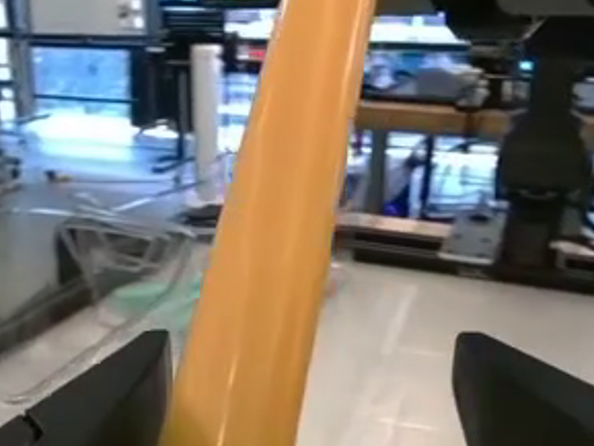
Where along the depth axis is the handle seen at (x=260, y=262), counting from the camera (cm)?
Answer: About 8.5 cm from the camera.
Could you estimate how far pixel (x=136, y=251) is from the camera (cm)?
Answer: The camera is 53.3 cm from pixel (x=136, y=251).
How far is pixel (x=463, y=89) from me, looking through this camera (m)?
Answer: 2.130 m.
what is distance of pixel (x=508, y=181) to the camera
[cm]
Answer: 63.8 cm.
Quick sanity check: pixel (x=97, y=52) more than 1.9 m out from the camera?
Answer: Yes.
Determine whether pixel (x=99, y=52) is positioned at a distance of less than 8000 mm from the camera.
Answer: Yes.
